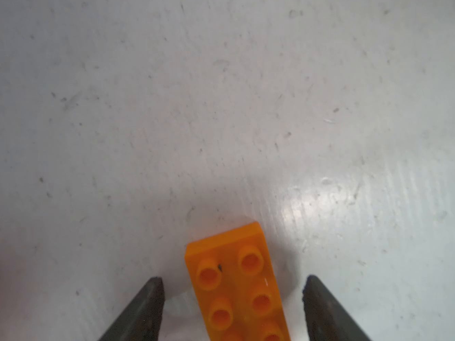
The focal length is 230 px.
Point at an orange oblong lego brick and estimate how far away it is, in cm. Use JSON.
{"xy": [228, 259], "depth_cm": 8.5}
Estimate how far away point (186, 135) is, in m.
0.089
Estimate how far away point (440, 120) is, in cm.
9.6
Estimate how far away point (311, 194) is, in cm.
9.5
